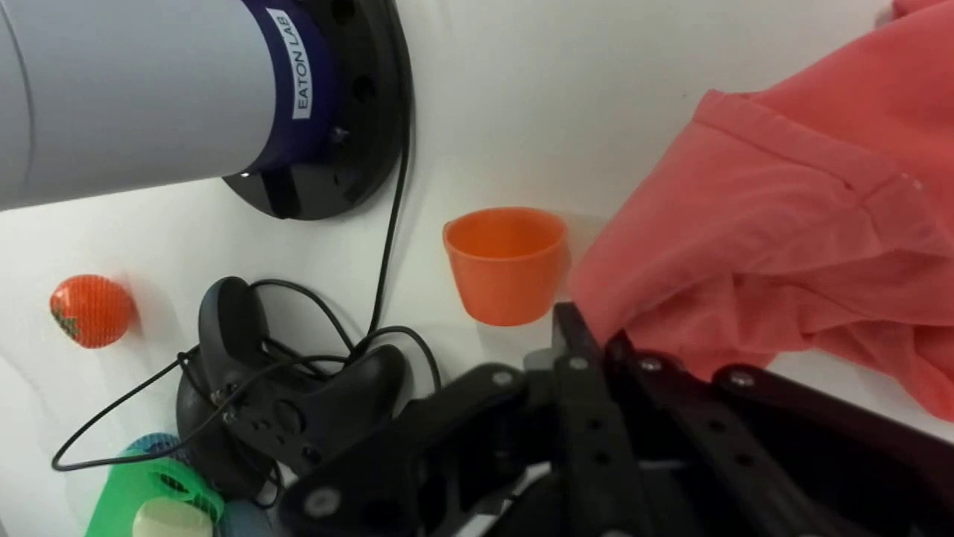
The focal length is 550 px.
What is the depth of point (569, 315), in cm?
15.8
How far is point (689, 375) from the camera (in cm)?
12.3
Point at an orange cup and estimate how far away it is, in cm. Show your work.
Position in the image: (504, 241)
Edges: (502, 207), (513, 325)
Size in pixels = √((513 - 502)² + (325 - 207)²) = 119 px
True size ≈ 6.2 cm
Depth = focal length · true size / size in pixels = 550 · 6.2 / 119 = 28.7 cm
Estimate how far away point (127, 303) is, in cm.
46.7
